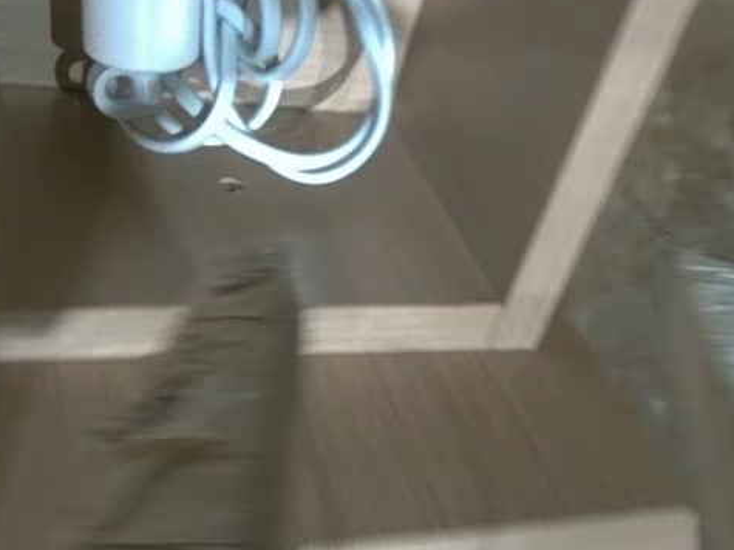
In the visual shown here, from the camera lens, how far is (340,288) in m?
0.313

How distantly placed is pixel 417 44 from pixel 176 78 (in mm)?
105

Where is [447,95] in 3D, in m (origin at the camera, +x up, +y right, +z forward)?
(0.065, 0.029, 0.363)

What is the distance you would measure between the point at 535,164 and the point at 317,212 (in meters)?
0.075

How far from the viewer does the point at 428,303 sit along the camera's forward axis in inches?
12.51

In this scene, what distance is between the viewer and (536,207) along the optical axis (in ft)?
1.037

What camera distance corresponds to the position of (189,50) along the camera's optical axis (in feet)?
0.995

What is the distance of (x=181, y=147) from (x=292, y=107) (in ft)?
0.218

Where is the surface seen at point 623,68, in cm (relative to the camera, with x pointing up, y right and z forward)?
(6.0, 7.5, 29.4)

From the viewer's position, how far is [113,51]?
0.970ft

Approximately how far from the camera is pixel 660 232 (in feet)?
1.366

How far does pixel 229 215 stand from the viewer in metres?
0.329

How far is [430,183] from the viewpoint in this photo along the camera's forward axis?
370mm

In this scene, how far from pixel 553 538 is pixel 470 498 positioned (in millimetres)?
27

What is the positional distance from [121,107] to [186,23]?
42 mm

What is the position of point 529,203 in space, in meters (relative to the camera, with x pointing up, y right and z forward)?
(0.023, 0.052, 0.321)

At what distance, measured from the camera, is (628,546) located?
289 millimetres

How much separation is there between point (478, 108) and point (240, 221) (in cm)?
9.1
